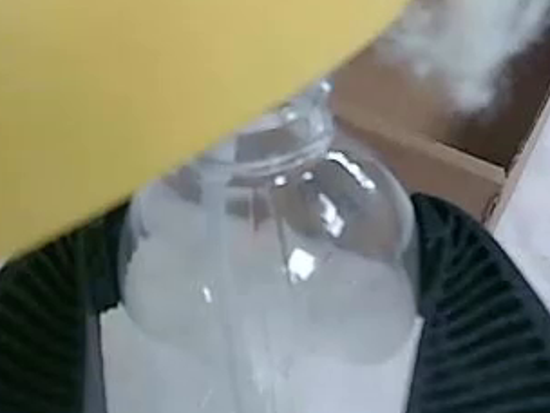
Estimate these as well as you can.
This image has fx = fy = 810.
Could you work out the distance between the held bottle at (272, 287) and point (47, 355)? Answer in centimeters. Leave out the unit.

3

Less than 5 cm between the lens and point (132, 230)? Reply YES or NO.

NO

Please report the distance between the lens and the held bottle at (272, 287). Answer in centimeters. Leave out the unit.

12

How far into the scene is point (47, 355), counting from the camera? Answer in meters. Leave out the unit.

0.10

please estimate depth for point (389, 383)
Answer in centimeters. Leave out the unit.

23

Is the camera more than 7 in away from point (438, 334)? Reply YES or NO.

NO

